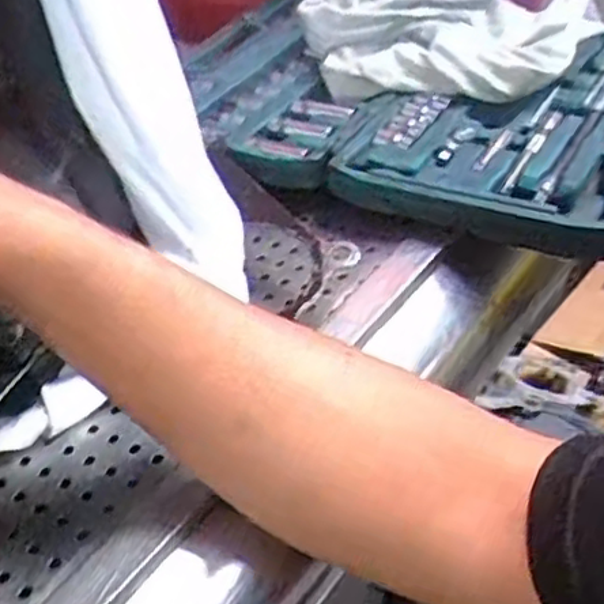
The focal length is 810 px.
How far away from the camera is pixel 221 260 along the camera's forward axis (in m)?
0.430

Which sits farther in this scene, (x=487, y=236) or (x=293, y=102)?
(x=293, y=102)

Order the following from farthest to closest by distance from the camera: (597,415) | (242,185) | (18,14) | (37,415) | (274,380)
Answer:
(597,415) → (242,185) → (37,415) → (18,14) → (274,380)

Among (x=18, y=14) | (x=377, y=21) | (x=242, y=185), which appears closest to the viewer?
(x=18, y=14)

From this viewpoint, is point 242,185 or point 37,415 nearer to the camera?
point 37,415

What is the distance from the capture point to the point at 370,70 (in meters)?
0.572

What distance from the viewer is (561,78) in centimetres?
56.9

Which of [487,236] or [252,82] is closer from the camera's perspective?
[487,236]

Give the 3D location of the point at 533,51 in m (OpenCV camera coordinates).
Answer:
(0.164, -0.177, 0.575)

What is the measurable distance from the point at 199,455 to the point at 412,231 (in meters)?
0.230

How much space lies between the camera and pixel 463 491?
0.338m

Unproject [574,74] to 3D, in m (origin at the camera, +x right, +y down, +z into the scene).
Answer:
(0.192, -0.160, 0.574)

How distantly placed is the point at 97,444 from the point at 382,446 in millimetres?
157

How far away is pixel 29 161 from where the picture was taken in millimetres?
415

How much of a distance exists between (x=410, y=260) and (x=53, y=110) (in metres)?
0.219

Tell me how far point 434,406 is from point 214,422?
97 millimetres

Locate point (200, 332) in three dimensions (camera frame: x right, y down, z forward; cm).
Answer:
(-4.0, 1.2, 31.6)

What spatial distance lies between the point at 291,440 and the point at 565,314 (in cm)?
71.7

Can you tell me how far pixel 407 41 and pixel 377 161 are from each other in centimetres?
11.0

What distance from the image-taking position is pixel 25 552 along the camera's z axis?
1.183 feet

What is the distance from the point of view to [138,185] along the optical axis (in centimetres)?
40.6

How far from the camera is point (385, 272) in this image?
0.485 m

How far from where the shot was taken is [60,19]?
0.358 m
